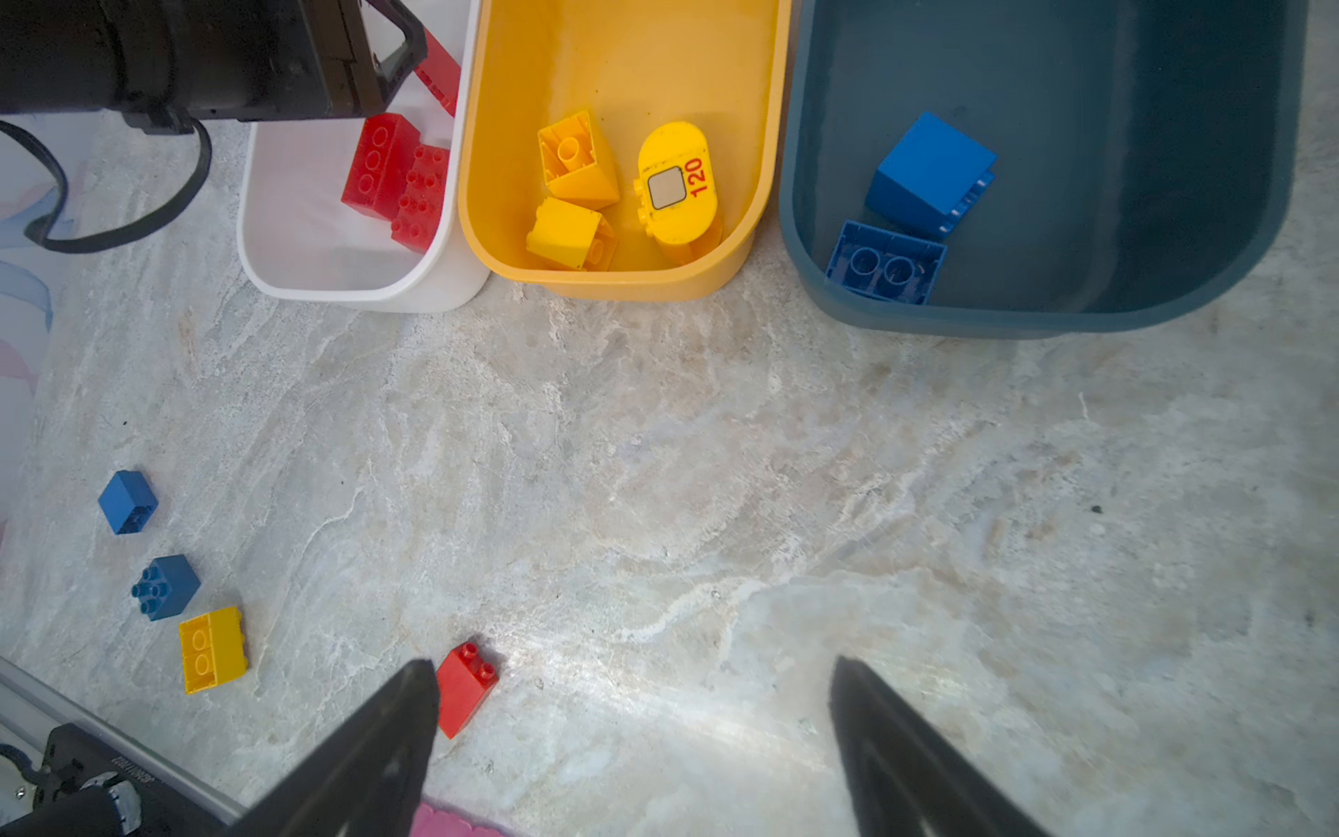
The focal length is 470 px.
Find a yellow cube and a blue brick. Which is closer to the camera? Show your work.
Yellow cube: pixel (211, 635), depth: about 33.4 cm
Blue brick: pixel (932, 178), depth: about 21.5 cm
Compare the depths: 21.5 < 33.4
Answer: blue brick
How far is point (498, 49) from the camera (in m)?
0.264
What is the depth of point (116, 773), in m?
0.363
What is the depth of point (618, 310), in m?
0.291
